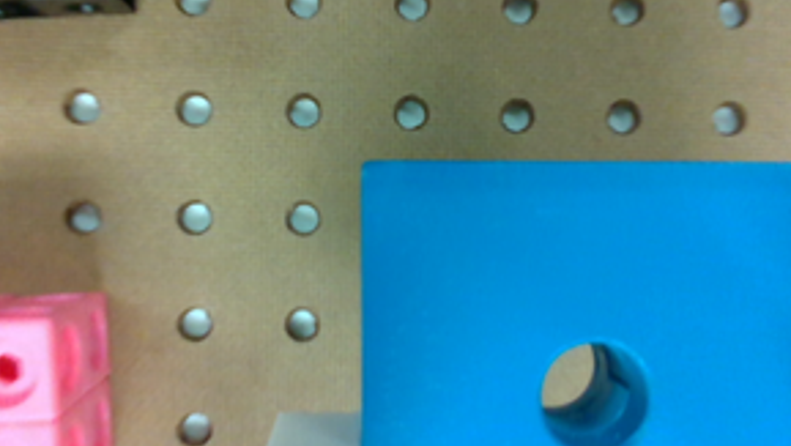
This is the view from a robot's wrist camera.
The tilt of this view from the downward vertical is 6°.
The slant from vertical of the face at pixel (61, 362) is 1°.
